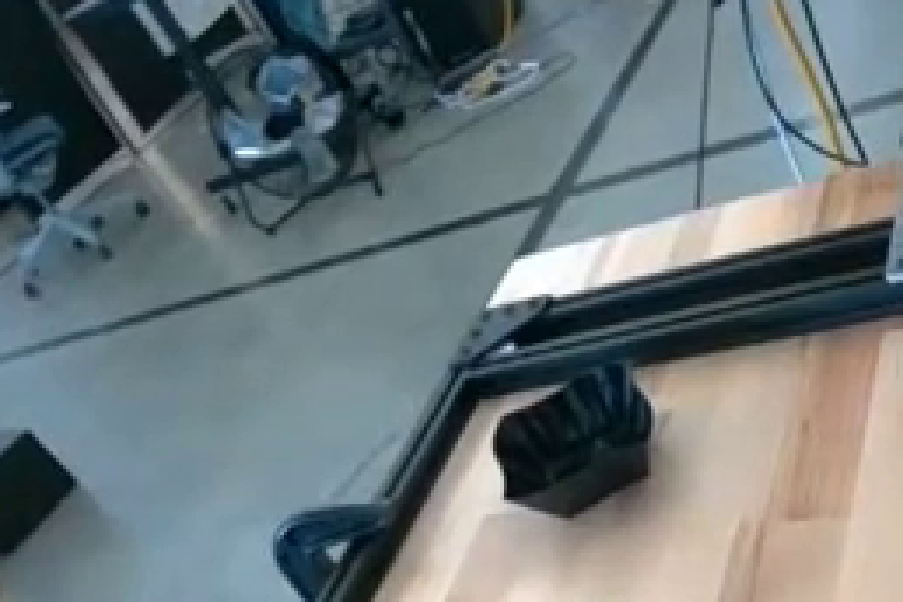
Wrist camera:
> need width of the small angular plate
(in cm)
8.5 cm
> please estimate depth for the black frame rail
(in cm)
61.8 cm
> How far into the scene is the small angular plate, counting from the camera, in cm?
60.0 cm
